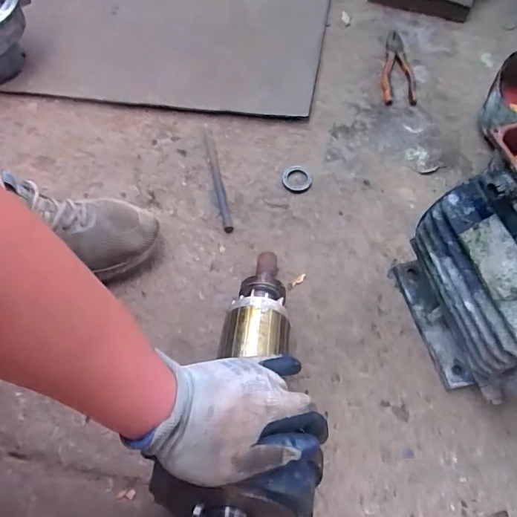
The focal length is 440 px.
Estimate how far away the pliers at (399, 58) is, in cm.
80.1
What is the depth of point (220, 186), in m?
0.70
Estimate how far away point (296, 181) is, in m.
0.70
